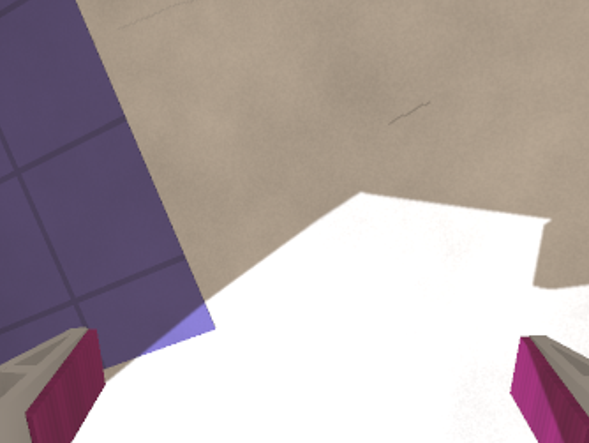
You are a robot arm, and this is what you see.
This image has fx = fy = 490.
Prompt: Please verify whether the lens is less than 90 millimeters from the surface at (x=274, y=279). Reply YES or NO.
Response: NO

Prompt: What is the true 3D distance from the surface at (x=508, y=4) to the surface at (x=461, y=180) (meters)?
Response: 0.04 meters

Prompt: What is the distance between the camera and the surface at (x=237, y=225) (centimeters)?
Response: 14 centimeters

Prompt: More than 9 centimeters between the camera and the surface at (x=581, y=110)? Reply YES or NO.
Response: YES

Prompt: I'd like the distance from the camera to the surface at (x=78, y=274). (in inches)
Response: 6 inches

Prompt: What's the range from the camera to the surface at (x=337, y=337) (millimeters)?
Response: 139 millimeters

